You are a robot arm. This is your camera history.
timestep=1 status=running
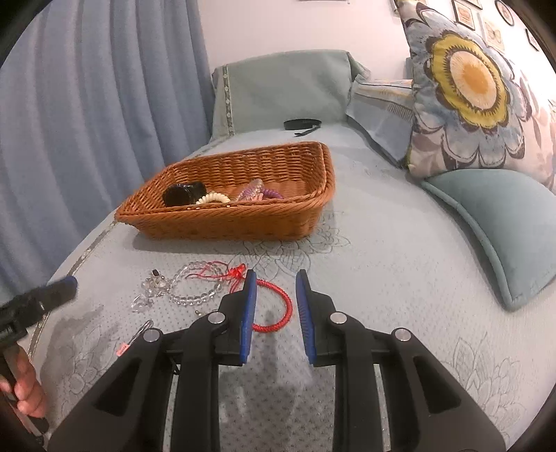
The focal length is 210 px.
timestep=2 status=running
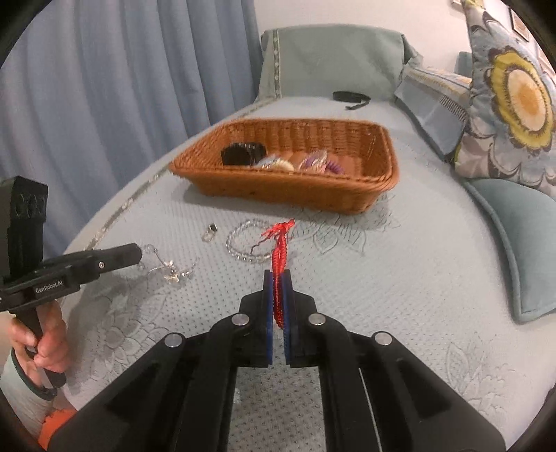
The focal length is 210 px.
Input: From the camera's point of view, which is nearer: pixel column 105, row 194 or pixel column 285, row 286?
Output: pixel column 285, row 286
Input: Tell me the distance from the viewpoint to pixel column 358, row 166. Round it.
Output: 12 inches
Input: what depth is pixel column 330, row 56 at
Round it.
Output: 32 inches
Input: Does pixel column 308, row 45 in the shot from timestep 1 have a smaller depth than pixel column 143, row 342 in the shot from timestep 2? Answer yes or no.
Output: no
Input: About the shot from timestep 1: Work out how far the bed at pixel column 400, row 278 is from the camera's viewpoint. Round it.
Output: 7 inches
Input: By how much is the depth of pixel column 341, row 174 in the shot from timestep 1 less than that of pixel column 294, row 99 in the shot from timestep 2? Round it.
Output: 20 inches
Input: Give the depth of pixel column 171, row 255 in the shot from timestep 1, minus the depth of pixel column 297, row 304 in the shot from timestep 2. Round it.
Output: 6 inches
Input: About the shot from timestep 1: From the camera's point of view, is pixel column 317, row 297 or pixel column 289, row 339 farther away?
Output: pixel column 289, row 339
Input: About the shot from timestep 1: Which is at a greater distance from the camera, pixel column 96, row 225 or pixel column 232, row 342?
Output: pixel column 96, row 225
